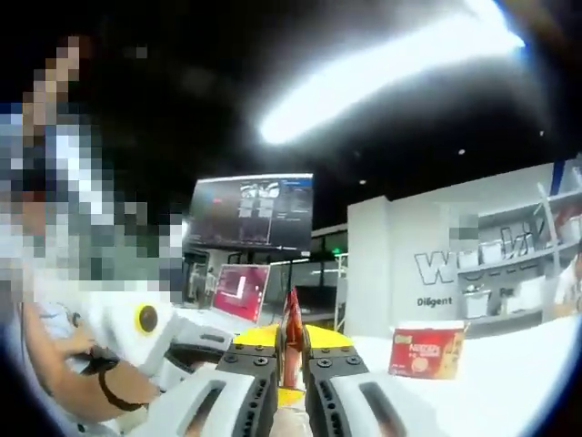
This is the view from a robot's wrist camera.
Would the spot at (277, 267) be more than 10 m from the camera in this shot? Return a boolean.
False
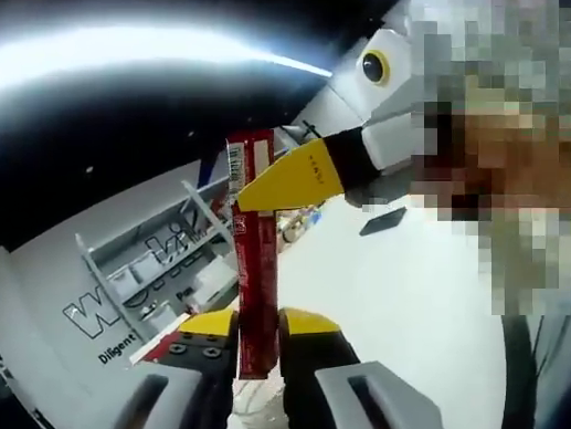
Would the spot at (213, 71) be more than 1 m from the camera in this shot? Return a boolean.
True
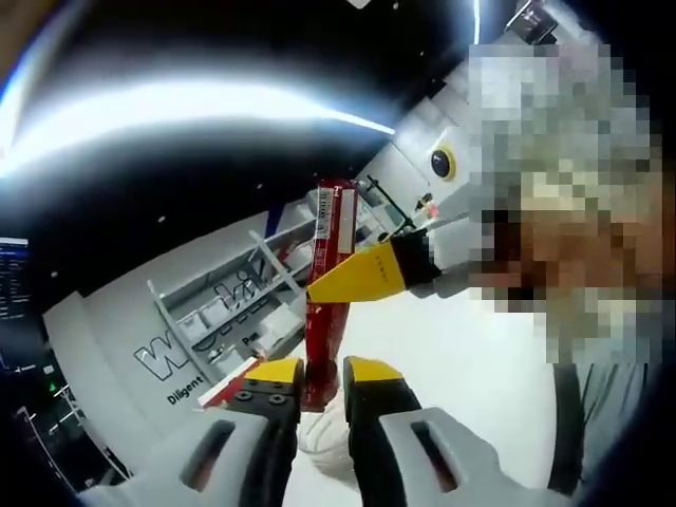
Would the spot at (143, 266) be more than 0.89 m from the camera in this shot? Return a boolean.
True
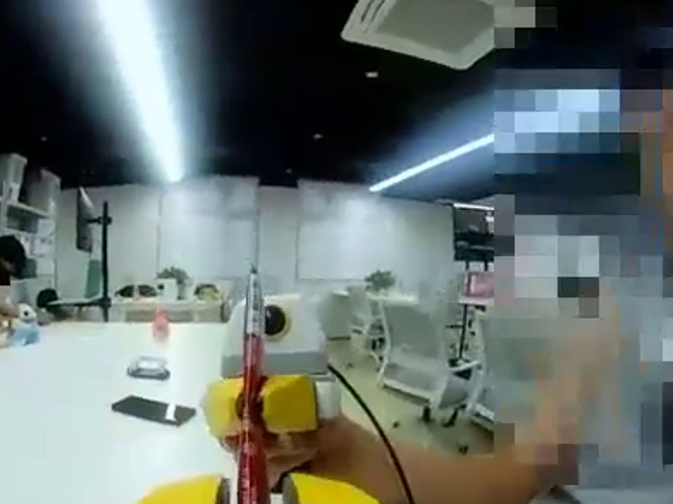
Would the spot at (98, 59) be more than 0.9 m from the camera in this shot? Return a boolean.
True
